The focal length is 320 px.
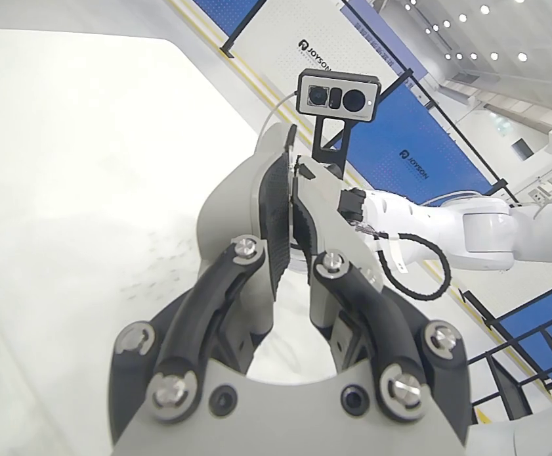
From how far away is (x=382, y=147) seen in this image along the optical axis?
330.7 centimetres

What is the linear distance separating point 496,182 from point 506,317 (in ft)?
7.238

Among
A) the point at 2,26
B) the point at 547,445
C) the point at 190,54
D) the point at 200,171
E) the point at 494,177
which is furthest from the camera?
the point at 494,177

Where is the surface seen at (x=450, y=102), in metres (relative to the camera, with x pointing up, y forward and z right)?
(2.634, 6.090, 3.700)

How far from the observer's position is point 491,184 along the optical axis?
3286mm

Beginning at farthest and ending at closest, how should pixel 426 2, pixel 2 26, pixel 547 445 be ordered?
pixel 426 2, pixel 2 26, pixel 547 445

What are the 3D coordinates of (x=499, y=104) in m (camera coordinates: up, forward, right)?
(2.594, 5.997, 4.771)

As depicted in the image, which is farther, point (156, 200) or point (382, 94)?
point (382, 94)

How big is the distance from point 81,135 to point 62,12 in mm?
1848

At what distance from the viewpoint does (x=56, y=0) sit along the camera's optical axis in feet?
5.153

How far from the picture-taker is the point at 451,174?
330.0cm

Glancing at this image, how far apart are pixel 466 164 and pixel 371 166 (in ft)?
3.330

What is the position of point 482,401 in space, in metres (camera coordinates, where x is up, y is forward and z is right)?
(-1.416, 2.544, 1.667)

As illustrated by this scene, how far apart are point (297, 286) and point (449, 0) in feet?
26.150

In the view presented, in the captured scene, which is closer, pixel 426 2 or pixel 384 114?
pixel 384 114

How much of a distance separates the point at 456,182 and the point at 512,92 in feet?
15.543

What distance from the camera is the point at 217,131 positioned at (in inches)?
23.35

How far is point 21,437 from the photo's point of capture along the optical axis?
20.6 centimetres

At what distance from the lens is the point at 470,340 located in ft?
11.709

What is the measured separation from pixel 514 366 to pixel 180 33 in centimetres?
563.0

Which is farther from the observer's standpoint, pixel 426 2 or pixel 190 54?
pixel 426 2

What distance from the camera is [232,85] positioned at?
2701mm

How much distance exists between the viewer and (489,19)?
214.02 inches
